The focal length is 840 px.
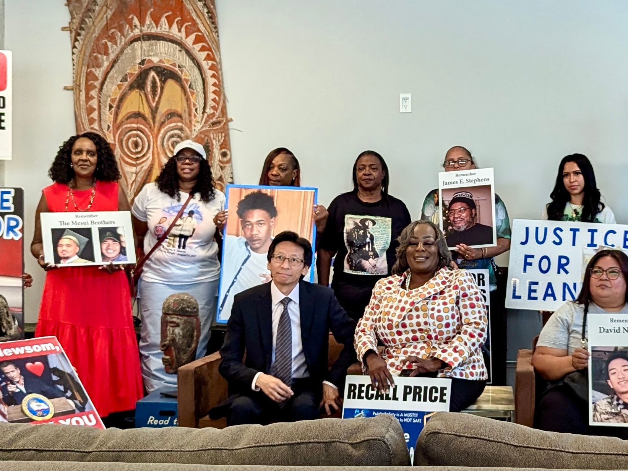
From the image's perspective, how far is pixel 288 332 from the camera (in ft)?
11.7

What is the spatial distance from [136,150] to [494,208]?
8.00 ft

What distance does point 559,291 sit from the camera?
4.52 meters

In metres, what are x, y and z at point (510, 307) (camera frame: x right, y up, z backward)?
(1.09, -0.40, -4.69)

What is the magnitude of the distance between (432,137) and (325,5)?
3.65 feet

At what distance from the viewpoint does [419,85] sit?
212 inches

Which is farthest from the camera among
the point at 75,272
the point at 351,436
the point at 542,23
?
the point at 542,23

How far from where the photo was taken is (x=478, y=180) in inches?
179

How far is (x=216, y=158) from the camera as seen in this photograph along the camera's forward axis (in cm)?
553

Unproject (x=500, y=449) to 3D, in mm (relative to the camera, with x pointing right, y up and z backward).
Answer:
(316, -361, -1421)

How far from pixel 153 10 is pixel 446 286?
3.15 metres

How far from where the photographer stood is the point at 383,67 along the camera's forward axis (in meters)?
5.42

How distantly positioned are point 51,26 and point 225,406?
11.1 ft

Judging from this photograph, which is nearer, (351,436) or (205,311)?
(351,436)

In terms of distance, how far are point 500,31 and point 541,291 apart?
176cm

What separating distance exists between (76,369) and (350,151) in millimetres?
2234

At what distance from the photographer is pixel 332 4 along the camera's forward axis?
17.9 feet

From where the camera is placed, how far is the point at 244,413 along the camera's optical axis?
133 inches

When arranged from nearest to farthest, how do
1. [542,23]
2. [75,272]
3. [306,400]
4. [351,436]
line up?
1. [351,436]
2. [306,400]
3. [75,272]
4. [542,23]

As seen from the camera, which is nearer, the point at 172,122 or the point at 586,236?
the point at 586,236

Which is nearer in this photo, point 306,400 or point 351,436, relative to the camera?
point 351,436

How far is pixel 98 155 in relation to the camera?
4.51 m

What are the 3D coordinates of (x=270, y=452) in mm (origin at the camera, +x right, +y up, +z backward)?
(-73, -365, -1407)
